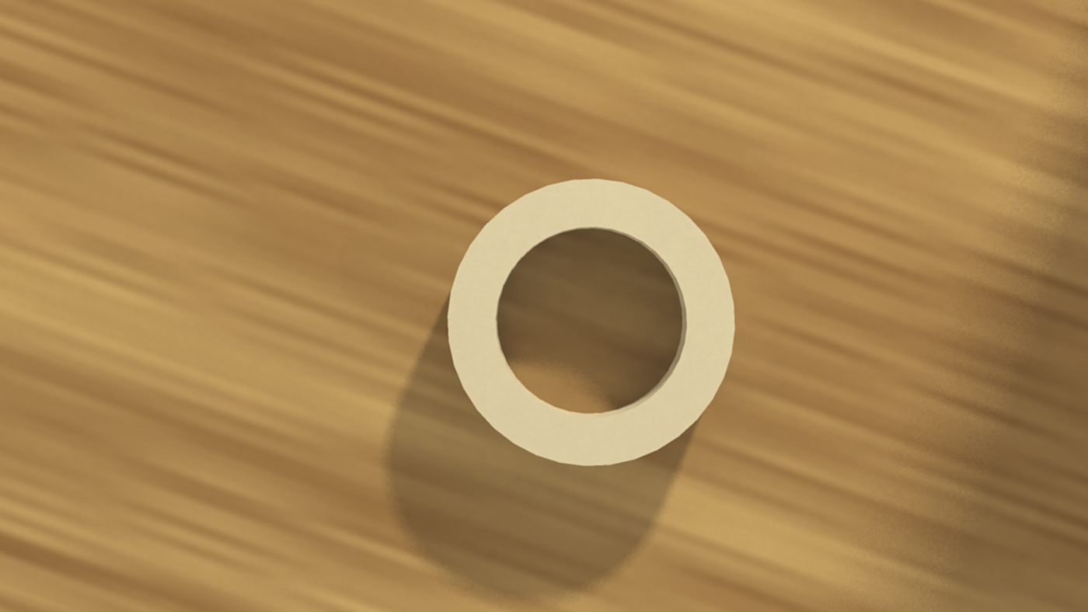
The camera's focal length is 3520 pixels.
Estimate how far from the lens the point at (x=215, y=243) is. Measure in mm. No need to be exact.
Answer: About 607 millimeters from the camera.
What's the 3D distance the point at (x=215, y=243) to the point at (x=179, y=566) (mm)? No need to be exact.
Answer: Roughly 56 millimeters in a straight line.
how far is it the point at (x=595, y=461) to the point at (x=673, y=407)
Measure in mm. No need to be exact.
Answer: approx 16 millimeters
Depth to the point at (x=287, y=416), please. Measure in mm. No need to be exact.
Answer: Roughly 608 millimeters from the viewpoint.
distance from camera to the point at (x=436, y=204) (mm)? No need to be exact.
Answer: Around 607 millimeters.
